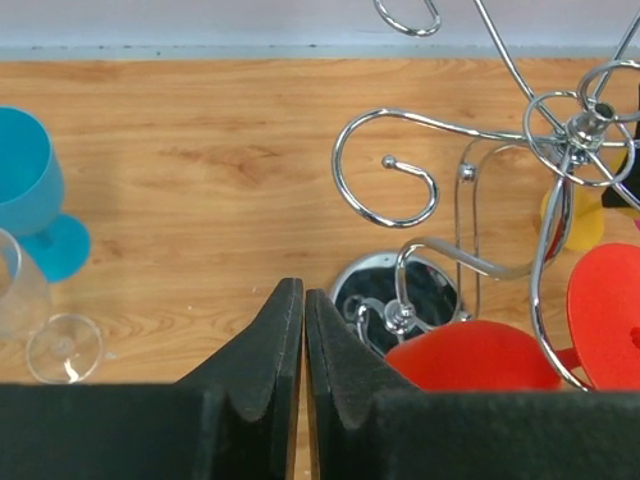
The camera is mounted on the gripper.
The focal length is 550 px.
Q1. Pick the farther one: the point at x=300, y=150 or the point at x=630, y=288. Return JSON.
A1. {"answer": "point at x=300, y=150"}

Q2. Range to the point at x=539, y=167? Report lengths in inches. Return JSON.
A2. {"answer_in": 26.0}

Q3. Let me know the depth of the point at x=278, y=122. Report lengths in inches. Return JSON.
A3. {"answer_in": 24.8}

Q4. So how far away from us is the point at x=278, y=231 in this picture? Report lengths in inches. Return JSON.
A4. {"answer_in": 22.6}

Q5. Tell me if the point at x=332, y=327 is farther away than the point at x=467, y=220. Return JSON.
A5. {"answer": false}

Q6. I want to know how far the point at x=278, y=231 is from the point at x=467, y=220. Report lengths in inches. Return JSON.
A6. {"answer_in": 8.3}

